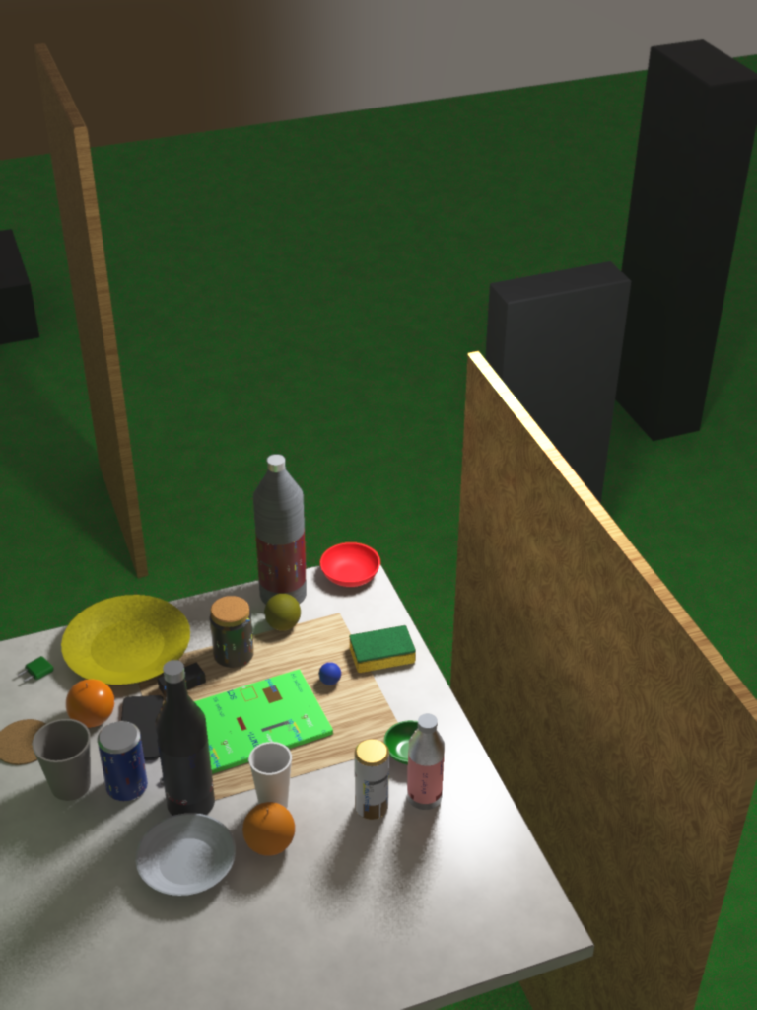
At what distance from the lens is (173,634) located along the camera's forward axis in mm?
2410

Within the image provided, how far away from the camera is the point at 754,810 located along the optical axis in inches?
129.96

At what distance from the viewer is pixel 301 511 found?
237.3 centimetres

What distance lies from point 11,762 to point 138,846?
297mm

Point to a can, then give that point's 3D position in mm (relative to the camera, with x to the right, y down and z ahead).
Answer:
[372, 779], at (-10, 417, 2041)

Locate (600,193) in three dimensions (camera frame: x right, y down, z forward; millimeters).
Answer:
(991, -1386, 5986)

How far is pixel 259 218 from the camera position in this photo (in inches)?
227.74

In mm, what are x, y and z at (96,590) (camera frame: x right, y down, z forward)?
(-824, 249, 3920)

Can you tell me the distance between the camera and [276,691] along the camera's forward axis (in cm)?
230.2

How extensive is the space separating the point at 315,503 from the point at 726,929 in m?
1.831

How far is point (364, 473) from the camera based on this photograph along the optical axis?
14.318ft

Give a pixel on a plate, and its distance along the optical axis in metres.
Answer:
[185,854], 2.047 metres

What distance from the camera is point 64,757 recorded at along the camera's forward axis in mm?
2159

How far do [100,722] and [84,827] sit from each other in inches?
7.70

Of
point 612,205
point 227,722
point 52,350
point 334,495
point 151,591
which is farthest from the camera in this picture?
point 612,205

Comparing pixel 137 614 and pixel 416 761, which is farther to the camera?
pixel 137 614

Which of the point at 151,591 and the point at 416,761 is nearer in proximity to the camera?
the point at 416,761

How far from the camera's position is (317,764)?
2189 mm

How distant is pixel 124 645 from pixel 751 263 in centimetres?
386.7
